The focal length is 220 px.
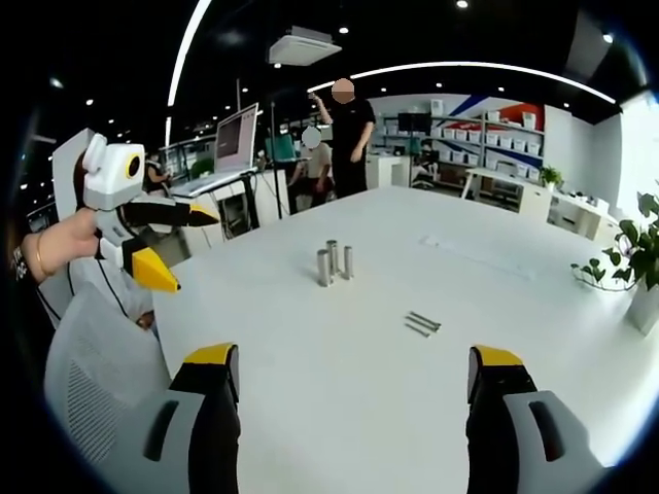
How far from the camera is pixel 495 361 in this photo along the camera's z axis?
0.077 meters

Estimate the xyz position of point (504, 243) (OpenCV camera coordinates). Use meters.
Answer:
(0.467, -0.025, 0.512)

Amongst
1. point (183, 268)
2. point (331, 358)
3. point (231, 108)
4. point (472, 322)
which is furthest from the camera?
point (231, 108)

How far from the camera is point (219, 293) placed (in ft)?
1.193

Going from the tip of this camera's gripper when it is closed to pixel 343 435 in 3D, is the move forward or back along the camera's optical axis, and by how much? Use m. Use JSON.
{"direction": "forward", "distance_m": 0.032}

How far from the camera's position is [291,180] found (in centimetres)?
269.3

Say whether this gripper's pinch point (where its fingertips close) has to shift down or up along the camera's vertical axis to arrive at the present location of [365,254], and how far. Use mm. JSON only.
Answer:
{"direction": "up", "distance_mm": 56}

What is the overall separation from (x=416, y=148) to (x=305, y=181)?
2280mm

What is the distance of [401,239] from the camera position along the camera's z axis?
0.553 m

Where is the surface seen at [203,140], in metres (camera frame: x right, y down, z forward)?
(-3.378, -2.692, 3.962)

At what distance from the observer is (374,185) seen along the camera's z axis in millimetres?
3559

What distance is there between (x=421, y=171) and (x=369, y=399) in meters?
4.971

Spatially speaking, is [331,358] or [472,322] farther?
[472,322]

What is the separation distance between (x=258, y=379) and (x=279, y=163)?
79.34 inches

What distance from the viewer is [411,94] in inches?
177.72

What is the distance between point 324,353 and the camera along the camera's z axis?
256 millimetres

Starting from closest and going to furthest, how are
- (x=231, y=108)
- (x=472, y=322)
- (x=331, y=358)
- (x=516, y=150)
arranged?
(x=331, y=358), (x=472, y=322), (x=516, y=150), (x=231, y=108)

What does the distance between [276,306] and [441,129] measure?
567.9 centimetres

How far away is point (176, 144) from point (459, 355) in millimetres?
5916

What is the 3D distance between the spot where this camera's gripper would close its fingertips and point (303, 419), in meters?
0.129

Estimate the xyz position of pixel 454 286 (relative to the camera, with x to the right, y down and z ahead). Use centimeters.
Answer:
(20.5, 6.4, 36.3)

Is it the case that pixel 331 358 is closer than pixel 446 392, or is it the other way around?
pixel 446 392

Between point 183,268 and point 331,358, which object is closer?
point 331,358

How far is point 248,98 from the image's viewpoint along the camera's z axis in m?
3.701

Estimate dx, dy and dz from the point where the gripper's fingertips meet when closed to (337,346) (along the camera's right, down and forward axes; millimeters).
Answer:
(-12, 61, 141)

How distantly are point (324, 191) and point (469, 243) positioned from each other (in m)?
2.254

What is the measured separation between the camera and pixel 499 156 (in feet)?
11.830
